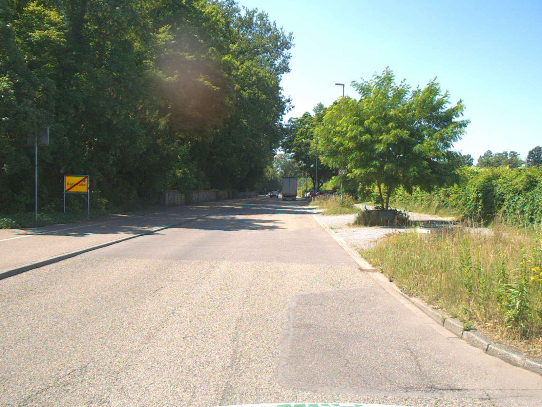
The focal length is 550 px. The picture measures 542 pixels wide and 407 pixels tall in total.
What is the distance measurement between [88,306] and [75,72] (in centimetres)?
2011

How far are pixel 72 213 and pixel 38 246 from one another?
34.5ft

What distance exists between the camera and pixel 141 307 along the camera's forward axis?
23.1 ft

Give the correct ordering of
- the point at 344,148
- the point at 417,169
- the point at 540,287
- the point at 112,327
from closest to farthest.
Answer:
the point at 540,287 < the point at 112,327 < the point at 417,169 < the point at 344,148

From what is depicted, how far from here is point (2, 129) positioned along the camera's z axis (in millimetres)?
17014

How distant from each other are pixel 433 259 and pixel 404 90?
17839 millimetres

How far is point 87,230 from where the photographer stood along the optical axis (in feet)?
61.2

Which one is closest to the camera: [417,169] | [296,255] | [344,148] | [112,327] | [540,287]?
[540,287]

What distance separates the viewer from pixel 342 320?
6.55 m

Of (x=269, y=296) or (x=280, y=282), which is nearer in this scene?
(x=269, y=296)

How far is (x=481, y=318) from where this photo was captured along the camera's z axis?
6031 mm

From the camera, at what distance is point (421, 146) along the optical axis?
21.5 meters

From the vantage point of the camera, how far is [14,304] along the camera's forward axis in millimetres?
6957

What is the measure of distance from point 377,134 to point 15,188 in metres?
15.8

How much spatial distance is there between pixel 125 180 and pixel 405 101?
694 inches

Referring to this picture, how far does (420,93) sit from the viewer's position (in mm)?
24736

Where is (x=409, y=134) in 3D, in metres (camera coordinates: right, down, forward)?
(5.90, -2.80, 23.10)

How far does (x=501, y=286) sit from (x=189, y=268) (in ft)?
20.6

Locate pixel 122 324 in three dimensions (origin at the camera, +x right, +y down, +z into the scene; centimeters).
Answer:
(-164, 127, 610)

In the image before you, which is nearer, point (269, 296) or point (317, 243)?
point (269, 296)

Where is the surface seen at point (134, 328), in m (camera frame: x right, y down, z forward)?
(-1.45, 1.27, 5.89)

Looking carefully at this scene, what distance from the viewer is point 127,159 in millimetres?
27007

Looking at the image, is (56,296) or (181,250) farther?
(181,250)
